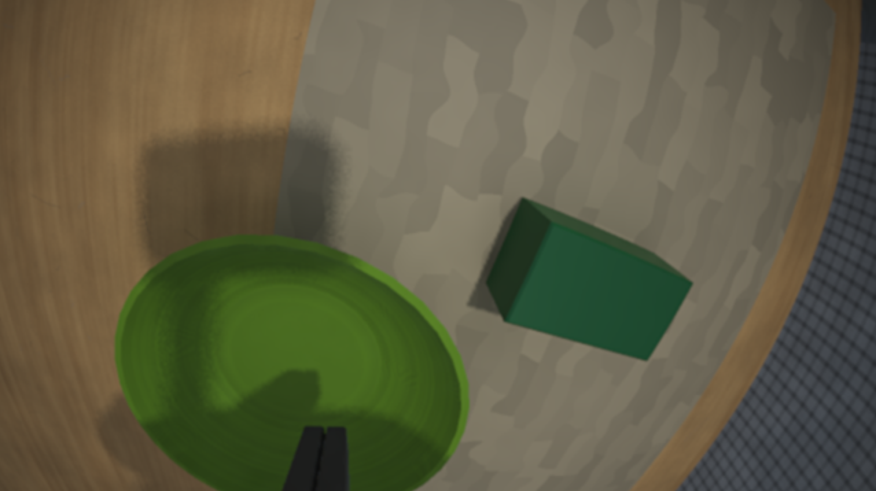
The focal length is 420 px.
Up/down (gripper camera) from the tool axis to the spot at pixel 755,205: up
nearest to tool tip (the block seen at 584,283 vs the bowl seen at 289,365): bowl
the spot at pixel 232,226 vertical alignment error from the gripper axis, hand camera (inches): up by 2
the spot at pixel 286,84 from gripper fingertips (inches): 5
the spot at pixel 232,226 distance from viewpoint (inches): 6
